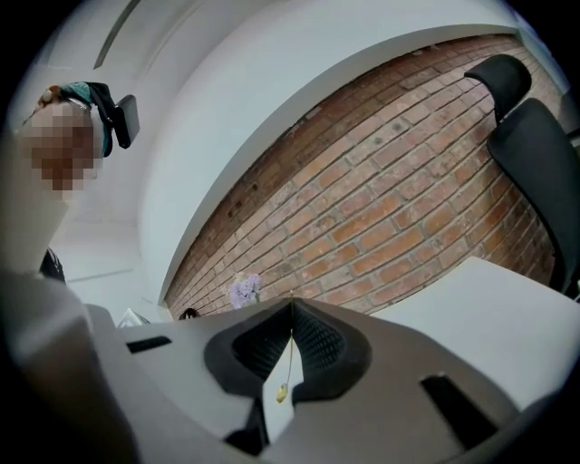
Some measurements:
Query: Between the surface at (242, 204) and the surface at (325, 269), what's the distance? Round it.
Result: The vector from the surface at (242, 204) to the surface at (325, 269) has a length of 45 cm.
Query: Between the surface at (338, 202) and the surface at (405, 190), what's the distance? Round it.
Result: The vector from the surface at (338, 202) to the surface at (405, 190) has a length of 21 cm.
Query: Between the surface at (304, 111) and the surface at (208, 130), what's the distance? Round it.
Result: The vector from the surface at (304, 111) to the surface at (208, 130) has a length of 44 cm.
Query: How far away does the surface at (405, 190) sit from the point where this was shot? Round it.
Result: Along the camera's viewing axis, the surface at (405, 190) is 32 cm out.
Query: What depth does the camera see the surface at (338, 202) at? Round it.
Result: The range from the camera to the surface at (338, 202) is 41 cm.
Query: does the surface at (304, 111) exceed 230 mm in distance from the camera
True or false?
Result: true
